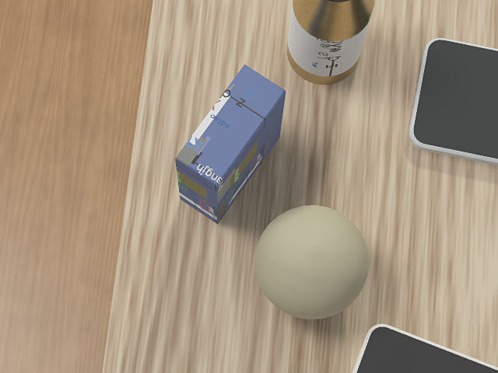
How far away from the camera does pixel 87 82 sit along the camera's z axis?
1550 mm

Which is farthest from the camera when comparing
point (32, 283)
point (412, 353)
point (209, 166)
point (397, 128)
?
point (32, 283)

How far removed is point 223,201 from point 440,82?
16.4 cm

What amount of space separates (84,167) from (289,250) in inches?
33.71

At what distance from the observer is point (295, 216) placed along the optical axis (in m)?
0.71

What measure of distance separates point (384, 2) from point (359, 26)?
0.10 m

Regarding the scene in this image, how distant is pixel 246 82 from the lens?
700mm

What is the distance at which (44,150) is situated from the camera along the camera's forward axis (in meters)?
1.52

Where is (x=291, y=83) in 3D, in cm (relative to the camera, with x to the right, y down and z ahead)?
(2.7, -6.6, 79.1)

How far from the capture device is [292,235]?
698 mm

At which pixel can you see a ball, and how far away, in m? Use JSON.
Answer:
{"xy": [311, 262], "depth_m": 0.690}

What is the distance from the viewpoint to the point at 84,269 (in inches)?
58.37

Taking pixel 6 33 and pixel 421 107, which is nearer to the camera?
pixel 421 107

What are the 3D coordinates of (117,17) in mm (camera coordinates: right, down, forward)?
(-167, -215, 1576)

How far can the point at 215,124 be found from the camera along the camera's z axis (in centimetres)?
69.2

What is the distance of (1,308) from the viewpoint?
146.7 centimetres

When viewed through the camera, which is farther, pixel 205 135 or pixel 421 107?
pixel 421 107

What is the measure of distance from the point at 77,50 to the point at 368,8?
35.39 inches
